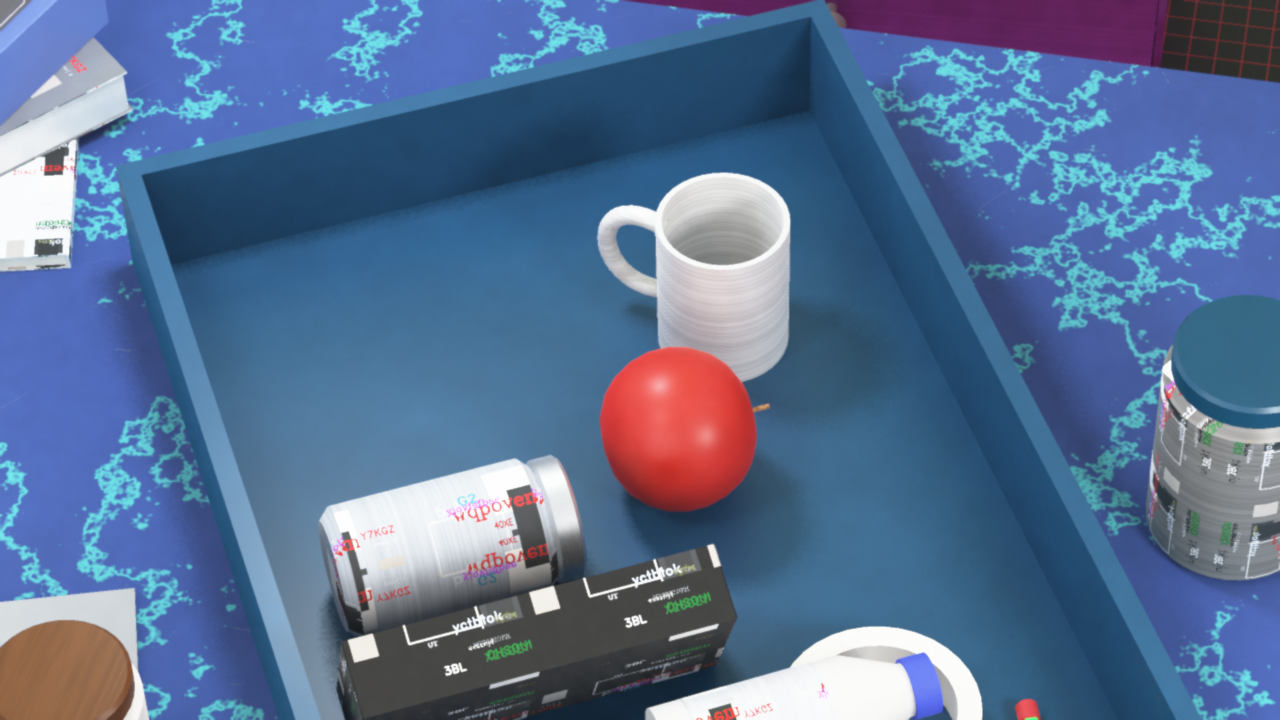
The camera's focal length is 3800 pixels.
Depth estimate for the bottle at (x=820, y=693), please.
1.78 m.
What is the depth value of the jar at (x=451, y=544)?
1.86 m.
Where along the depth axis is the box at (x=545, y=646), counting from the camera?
1.79 m.
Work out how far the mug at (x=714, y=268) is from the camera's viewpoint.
1.94 m.
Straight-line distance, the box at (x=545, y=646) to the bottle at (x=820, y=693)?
0.13 m.
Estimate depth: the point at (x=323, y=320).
2.04 m.
